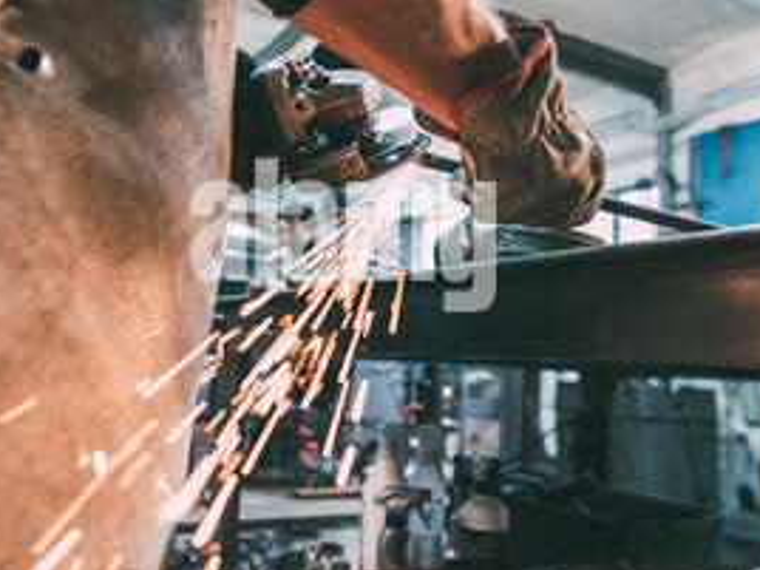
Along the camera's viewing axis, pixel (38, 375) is 40cm out.
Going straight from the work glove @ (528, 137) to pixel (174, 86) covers 23cm.
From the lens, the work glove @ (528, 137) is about 55cm away.
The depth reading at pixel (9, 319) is 39cm.
